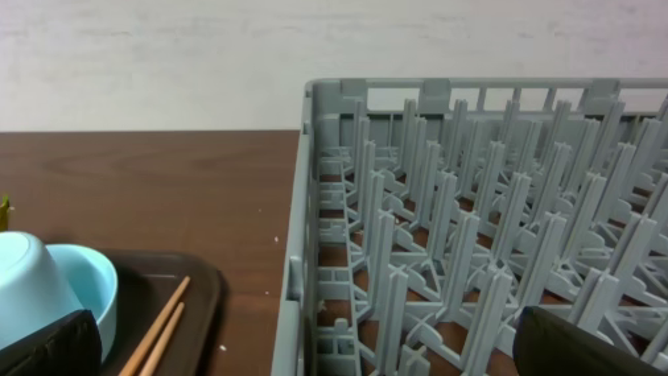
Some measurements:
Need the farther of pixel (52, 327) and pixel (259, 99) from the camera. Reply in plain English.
Pixel (259, 99) is further.

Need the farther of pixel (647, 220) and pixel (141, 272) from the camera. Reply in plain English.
Pixel (141, 272) is further.

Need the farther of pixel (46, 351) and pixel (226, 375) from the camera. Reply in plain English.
Pixel (226, 375) is further.

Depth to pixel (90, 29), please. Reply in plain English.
529 mm or so.

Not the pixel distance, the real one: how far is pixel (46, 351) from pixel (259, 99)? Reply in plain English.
About 537 mm.

